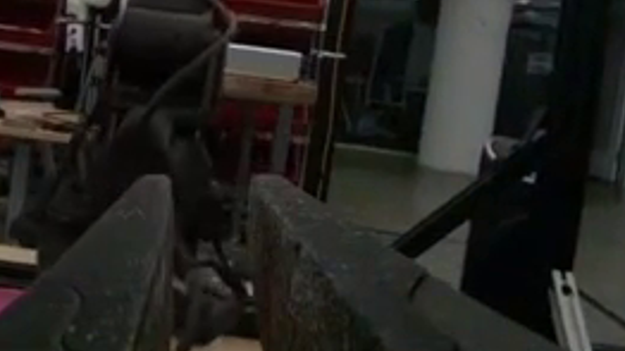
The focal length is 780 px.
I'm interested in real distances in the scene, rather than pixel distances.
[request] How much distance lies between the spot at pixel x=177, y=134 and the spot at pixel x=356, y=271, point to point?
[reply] Approximately 17.0 in.
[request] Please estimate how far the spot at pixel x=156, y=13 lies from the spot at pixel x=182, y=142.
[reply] Approximately 3.8 in.
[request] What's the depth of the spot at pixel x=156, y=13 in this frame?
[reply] Roughly 20.6 in.
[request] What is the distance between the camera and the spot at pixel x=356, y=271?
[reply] 3.1 in.
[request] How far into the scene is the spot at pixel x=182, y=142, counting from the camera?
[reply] I'd estimate 19.7 in.
